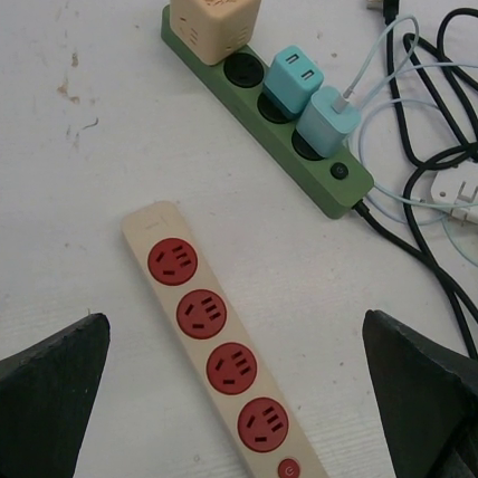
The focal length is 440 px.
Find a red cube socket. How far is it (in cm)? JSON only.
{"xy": [232, 369], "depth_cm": 31.0}
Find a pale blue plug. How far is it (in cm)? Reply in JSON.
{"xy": [292, 79], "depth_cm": 34.1}
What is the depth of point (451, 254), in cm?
41.4
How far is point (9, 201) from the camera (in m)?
0.340
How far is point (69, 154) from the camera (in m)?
0.360
